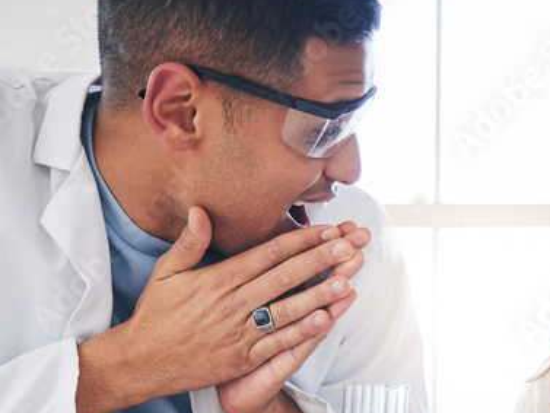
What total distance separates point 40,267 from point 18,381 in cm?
23

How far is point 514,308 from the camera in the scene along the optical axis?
2.96 metres

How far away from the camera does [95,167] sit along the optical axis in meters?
1.55

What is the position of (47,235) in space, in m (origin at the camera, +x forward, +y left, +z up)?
(1.43, 0.27, -0.04)

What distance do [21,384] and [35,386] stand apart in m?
0.02

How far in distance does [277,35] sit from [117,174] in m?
0.29

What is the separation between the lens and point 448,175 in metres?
3.04

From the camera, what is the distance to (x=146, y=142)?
1494 mm

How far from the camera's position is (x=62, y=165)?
4.77 ft

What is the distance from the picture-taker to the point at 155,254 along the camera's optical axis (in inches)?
60.8

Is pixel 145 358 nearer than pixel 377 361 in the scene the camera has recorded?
Yes

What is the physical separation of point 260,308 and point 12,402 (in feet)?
0.89

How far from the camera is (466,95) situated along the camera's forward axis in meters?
3.08

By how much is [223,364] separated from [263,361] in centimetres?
5

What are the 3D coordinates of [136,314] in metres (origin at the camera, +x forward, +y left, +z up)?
(1.26, 0.15, -0.12)

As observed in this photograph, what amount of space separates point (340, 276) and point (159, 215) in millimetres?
329

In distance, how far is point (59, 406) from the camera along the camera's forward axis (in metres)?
1.17

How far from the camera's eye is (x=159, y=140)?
147 centimetres

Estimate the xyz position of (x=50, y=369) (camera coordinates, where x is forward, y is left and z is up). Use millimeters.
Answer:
(1183, 221, -164)
